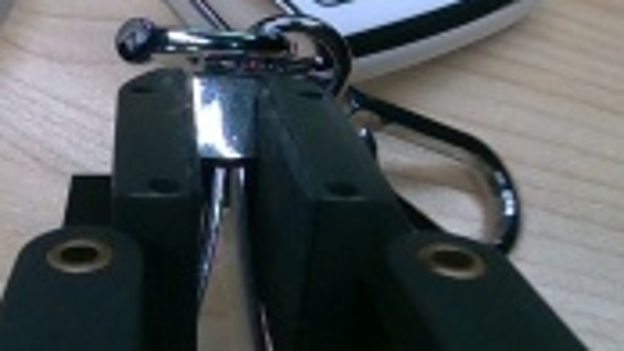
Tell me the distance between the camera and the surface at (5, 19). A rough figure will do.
14cm
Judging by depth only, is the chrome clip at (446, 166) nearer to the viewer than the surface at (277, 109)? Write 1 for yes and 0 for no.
0
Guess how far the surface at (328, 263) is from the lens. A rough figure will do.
8cm
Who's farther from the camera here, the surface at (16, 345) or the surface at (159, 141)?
The surface at (159, 141)
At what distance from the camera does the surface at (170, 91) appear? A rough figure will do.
10cm
